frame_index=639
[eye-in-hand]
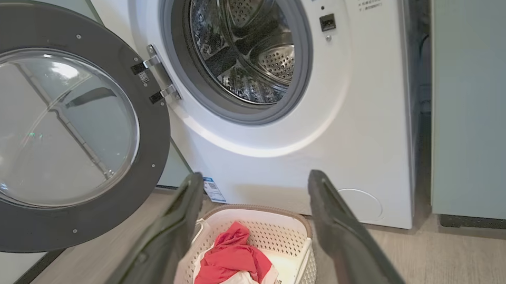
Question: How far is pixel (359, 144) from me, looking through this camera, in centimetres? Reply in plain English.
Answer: Roughly 48.0 centimeters from the viewpoint.

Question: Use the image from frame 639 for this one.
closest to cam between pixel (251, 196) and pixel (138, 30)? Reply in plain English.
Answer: Pixel (138, 30) is nearer the lens.

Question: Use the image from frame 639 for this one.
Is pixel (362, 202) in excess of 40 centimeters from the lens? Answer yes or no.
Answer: Yes.

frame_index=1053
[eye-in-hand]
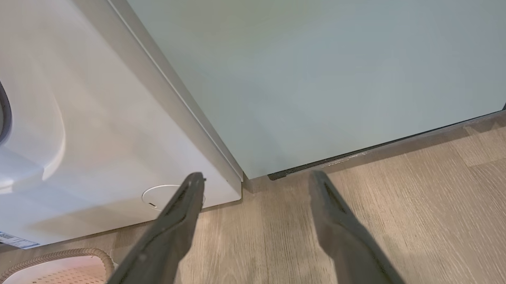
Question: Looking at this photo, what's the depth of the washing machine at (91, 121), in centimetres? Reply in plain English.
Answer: Approximately 30.6 centimeters.

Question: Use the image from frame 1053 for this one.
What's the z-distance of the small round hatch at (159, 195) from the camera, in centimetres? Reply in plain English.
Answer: Maybe 46.5 centimeters.

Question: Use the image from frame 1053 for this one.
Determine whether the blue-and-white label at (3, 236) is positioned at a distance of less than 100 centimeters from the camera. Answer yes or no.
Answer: Yes.

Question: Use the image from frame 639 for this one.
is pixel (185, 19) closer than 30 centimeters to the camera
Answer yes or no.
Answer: No.

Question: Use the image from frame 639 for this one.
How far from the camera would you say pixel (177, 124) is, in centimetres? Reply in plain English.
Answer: Looks like 70.0 centimeters.

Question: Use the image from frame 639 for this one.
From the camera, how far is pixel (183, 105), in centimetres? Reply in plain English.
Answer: Somewhere near 66.2 centimeters.

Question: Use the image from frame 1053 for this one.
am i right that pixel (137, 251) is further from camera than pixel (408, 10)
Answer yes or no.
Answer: No.

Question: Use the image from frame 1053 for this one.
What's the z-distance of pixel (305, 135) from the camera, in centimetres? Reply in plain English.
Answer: The camera is 37.6 centimeters from pixel (305, 135).

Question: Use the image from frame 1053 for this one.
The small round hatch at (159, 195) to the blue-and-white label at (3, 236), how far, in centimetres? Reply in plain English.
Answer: About 43.0 centimeters apart.

